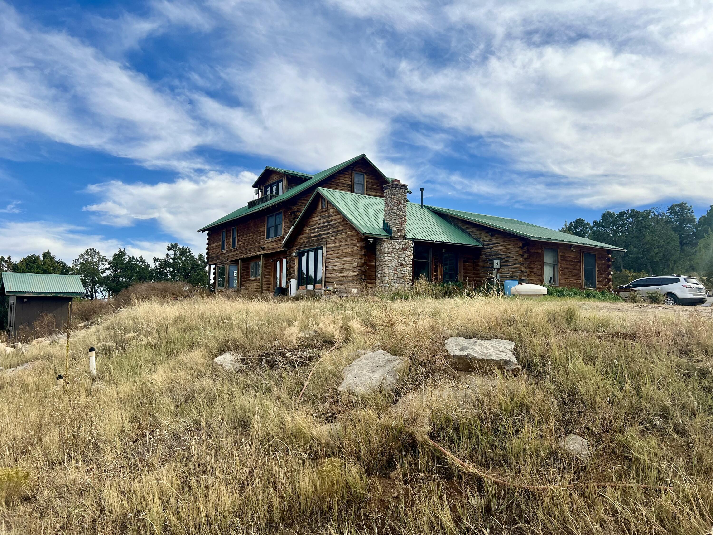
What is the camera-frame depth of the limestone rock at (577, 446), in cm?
358.8
